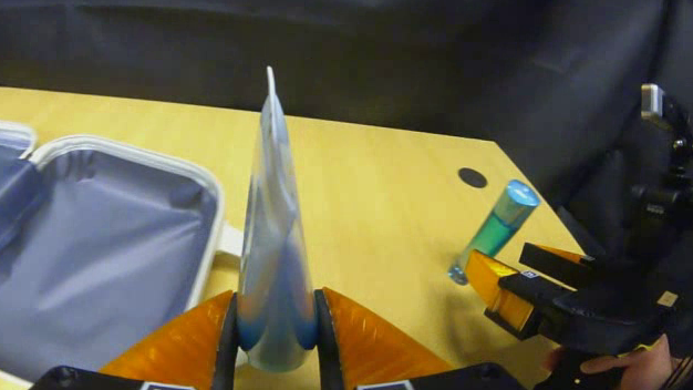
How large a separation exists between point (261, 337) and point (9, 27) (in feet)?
2.223

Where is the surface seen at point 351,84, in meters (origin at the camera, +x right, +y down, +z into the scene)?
(0.012, -0.198, 0.536)

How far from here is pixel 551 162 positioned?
75.2cm

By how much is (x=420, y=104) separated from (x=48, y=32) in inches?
26.05

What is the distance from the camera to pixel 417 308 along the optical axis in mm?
316

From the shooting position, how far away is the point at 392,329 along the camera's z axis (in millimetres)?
116

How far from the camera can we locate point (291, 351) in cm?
12.1

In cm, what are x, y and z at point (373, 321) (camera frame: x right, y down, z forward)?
(1.1, 5.3, 12.2)

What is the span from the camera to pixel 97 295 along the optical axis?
0.738 feet

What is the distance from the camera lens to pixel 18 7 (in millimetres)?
298

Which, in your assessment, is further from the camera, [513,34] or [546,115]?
[546,115]

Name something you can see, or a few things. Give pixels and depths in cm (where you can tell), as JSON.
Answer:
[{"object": "flat blue-and-white tube", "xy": [273, 239]}, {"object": "blue cap", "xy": [520, 195], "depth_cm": 28.6}, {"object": "small white suitcase", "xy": [21, 239], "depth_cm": 21.6}, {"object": "wooden table", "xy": [375, 184], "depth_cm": 45.8}]

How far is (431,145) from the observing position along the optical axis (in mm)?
584

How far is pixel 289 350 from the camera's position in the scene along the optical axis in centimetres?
12.0

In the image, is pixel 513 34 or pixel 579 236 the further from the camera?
pixel 579 236

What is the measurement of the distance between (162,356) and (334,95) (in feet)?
1.709

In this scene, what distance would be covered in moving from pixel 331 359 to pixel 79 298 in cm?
24.4
